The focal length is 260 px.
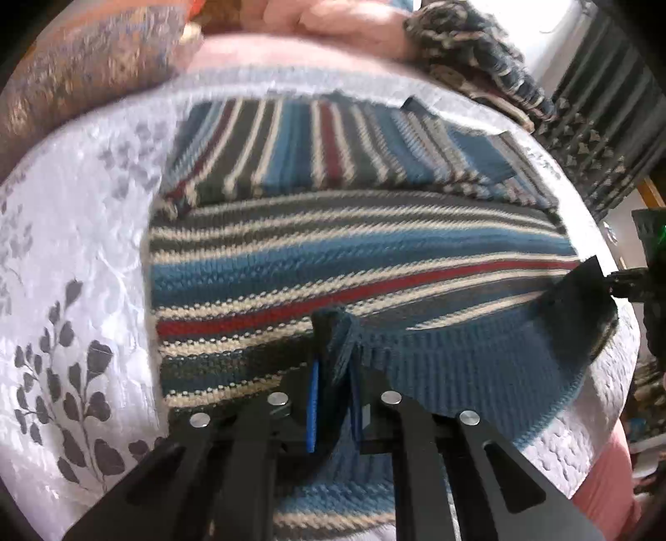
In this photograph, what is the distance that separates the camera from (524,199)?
0.850 ft

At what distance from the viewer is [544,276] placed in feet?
0.710

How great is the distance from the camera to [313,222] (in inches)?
6.89

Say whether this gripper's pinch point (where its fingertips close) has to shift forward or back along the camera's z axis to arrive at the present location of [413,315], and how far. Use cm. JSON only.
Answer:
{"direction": "forward", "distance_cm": 3.0}

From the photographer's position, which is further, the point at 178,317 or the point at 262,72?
the point at 262,72

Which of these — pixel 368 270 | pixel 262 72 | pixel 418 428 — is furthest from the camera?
pixel 262 72

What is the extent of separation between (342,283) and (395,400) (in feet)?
0.308

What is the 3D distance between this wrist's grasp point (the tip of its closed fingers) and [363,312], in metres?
0.034

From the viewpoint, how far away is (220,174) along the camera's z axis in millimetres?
168

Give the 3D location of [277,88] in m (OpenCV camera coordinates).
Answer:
(-0.082, -0.285, 0.289)

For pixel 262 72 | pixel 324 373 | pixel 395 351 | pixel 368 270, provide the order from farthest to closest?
1. pixel 262 72
2. pixel 368 270
3. pixel 395 351
4. pixel 324 373

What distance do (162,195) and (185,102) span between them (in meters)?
0.227

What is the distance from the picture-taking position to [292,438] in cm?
6.3

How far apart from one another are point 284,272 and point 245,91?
308 mm

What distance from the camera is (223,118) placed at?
20.6 centimetres

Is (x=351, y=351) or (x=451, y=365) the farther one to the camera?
(x=451, y=365)

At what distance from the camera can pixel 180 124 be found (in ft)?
0.729

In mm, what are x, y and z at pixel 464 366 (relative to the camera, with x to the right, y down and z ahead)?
(87, 55, 146)

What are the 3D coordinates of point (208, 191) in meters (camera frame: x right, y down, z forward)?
(-0.089, -0.066, 0.159)

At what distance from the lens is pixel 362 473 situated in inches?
4.01

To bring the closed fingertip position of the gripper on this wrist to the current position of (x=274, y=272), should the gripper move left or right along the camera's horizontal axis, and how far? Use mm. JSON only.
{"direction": "left", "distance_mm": 35}

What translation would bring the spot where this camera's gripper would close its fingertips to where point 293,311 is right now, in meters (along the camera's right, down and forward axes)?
(-0.022, -0.018, 0.014)

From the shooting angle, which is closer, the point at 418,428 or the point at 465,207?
the point at 418,428

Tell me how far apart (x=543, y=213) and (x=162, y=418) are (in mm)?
480

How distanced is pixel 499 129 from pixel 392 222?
53.2 cm

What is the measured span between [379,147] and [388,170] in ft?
0.126

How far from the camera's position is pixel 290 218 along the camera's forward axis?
17.2 cm
